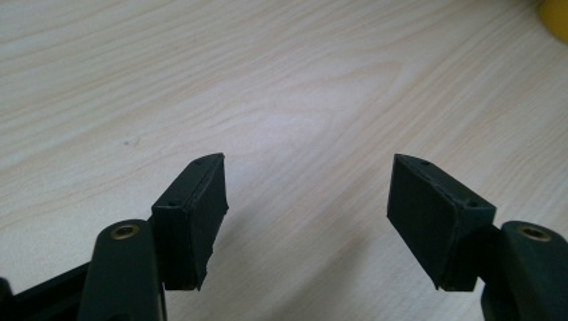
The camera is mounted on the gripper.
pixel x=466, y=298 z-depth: 10.6 cm.
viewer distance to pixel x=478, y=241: 7.0 cm.
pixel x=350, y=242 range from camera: 11.7 cm.
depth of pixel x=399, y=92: 15.7 cm.
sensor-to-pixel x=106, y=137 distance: 13.1 cm.
